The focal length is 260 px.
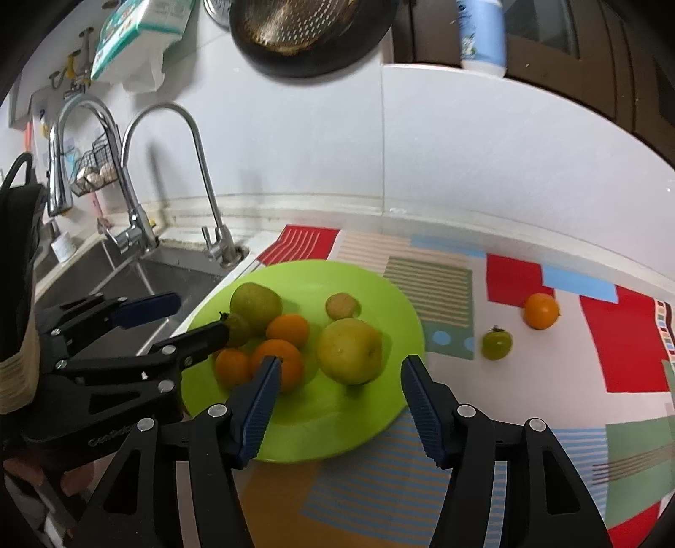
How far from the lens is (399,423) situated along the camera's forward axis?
17.0cm

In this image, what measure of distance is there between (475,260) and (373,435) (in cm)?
25.3

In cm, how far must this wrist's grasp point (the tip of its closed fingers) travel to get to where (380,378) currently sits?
7.2

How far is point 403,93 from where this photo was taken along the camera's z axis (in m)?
0.237

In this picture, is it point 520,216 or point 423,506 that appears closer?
point 423,506

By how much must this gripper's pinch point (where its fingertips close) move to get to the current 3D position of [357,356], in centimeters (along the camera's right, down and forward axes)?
(1.0, 0.8, 4.1)

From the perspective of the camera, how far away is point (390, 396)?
171mm

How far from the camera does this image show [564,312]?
0.231 metres

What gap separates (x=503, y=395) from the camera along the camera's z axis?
0.174 meters

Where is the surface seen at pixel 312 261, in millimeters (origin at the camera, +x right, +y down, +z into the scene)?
(-33, -33, 300)

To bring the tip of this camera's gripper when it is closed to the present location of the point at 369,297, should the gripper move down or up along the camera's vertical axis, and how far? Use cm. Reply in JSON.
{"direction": "up", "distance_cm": 2.9}

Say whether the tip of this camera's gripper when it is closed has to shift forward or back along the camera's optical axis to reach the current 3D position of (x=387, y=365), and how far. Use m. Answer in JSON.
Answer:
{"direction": "forward", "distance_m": 0.066}

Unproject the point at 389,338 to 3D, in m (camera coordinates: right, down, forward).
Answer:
(0.041, 0.041, 0.217)

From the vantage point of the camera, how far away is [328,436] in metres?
0.153

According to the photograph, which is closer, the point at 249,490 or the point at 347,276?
the point at 249,490

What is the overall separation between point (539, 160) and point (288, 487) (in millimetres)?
414

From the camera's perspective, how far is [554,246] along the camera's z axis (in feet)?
0.872

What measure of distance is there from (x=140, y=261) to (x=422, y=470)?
1.963 ft

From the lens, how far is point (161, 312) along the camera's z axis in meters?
0.161

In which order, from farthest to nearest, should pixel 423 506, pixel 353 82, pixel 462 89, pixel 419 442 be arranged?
pixel 353 82
pixel 462 89
pixel 419 442
pixel 423 506

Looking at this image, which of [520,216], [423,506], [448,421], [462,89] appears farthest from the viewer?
[520,216]

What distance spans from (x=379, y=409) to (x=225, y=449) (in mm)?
125

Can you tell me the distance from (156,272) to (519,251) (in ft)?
1.964

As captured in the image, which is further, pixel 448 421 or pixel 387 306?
pixel 387 306

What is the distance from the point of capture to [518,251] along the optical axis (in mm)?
291

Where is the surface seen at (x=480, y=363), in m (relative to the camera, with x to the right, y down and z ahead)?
(0.124, 0.066, 0.202)

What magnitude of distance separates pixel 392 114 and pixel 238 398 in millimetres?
324
